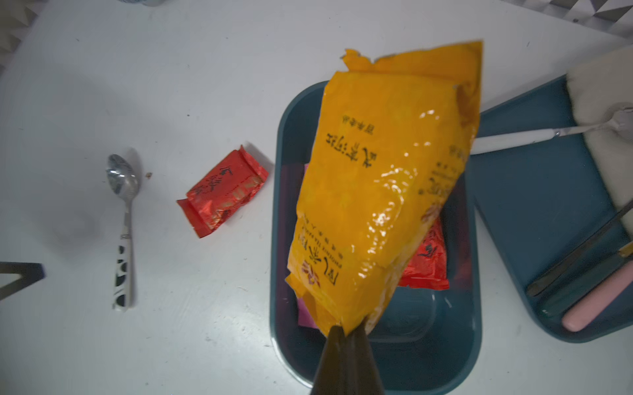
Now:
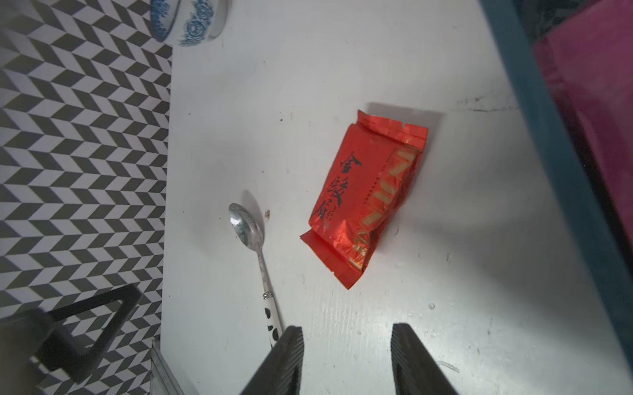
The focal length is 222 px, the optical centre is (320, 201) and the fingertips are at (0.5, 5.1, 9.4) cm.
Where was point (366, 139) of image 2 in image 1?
[239, 163]
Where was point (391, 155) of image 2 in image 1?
[248, 177]
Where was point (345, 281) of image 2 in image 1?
[199, 233]
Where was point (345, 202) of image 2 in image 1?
[215, 190]
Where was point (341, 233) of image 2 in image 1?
[206, 207]
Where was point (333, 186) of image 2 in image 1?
[211, 179]
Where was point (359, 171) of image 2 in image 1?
[229, 177]
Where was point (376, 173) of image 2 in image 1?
[238, 183]
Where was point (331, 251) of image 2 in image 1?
[196, 215]
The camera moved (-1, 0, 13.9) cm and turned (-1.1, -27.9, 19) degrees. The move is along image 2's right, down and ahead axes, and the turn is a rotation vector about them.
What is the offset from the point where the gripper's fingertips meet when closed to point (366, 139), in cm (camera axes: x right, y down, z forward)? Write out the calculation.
Same point in image 1: (239, 163)
Lens distortion: small
Without the rotation = (239, 163) rotated by (1.1, 27.9, -19) degrees = (341, 171)
Shift in y = 171 − 139 = 32 px
Pixels from centre = 171 − 201 = -30 px
Depth = (focal length × move down − pixels from centre × move ahead) ÷ shift = (222 × 0 − (-30) × 13.9) ÷ 32 = (0 − (-417)) ÷ 32 = 417 ÷ 32 = 13.0 cm
Right of the camera ≈ 2.7 cm
Down from the camera ≈ -3.4 cm
Offset = (right, down, depth) − fingertips = (2.7, -3.4, 13.0) − (0.5, 5.1, 9.4) = (2.2, -8.5, 3.6) cm
Would closing now pinch that exact spot? no
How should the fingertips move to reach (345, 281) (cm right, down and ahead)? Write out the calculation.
Same point in image 1: (199, 233)
Lens distortion: small, but non-square pixels can throw off triangulation
Depth by eye ≈ 13.5 cm
Right of the camera ≈ 1.5 cm
Down from the camera ≈ 4.6 cm
Offset = (right, down, depth) − fingertips = (1.5, 4.6, 13.5) − (0.5, 5.1, 9.4) = (1.0, -0.5, 4.1) cm
Would closing now pinch that exact spot? no
